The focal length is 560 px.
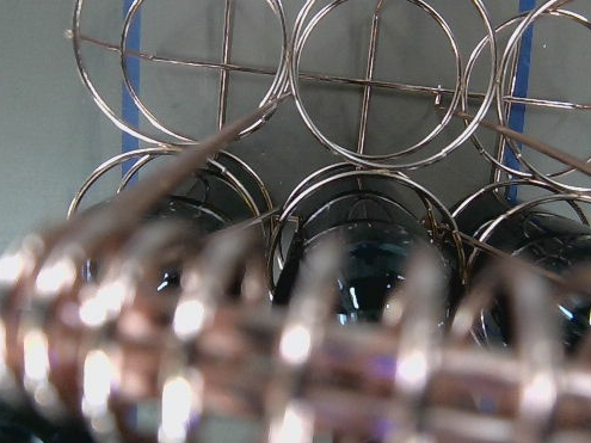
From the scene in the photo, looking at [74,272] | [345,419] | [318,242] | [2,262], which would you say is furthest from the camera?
[2,262]

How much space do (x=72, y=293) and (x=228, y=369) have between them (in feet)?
0.133

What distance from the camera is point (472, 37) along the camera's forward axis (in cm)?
32.6

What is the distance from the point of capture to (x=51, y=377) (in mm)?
116

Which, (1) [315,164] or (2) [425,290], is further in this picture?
(1) [315,164]

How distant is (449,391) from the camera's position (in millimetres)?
109

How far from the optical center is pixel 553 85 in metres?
0.329

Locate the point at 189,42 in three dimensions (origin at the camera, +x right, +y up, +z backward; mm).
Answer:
(-63, 107, -334)

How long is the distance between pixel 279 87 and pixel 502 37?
0.458 feet

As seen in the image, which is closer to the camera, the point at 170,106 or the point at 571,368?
the point at 571,368

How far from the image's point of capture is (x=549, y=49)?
32.6 cm

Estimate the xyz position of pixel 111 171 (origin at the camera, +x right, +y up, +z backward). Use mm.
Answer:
(-113, 31, -349)

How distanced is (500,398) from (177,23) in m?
0.293

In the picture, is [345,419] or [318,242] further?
[318,242]

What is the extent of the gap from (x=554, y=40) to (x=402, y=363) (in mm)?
289

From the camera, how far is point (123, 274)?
0.131 metres

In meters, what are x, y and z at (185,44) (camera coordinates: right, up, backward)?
(-0.065, 0.106, -0.334)

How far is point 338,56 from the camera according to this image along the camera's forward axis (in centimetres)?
33.2

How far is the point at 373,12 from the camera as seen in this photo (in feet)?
1.071

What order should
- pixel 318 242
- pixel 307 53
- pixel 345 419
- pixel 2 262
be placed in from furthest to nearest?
pixel 2 262 → pixel 307 53 → pixel 318 242 → pixel 345 419

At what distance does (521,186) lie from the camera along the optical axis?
33.7cm

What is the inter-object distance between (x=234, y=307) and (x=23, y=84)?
11.33 inches

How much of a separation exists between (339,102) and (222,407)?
0.831ft
